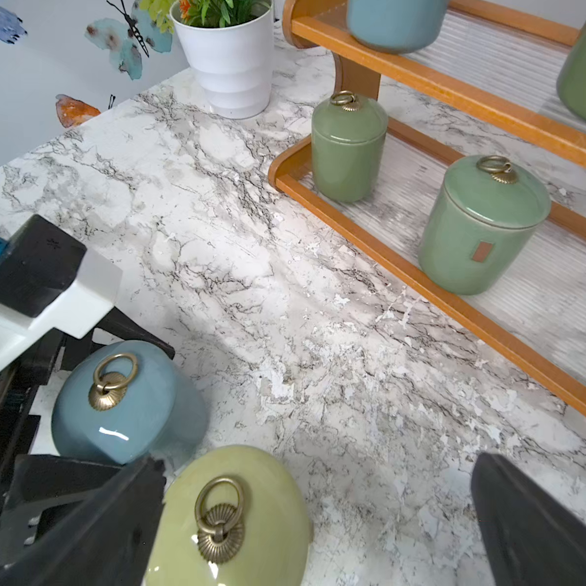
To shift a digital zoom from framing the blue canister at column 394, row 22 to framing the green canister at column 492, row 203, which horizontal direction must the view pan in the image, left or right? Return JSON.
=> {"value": "right"}
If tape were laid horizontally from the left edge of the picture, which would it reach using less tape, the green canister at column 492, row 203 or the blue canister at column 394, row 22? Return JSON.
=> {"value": "the blue canister"}
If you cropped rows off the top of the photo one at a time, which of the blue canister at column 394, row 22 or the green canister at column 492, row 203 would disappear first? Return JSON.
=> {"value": "the blue canister"}
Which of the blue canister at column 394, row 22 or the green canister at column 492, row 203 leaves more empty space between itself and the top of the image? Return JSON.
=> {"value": "the green canister"}
